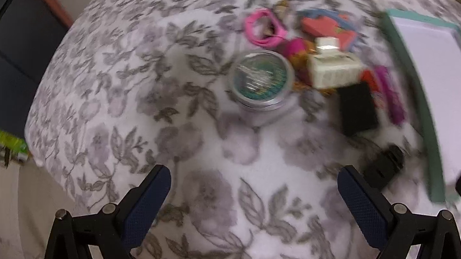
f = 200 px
If the photo were flipped vertically, which side would the purple tube be on, left or right?
right
Suppose the purple tube gets bumped leftward in the photo. Does that move it toward the centre?
yes
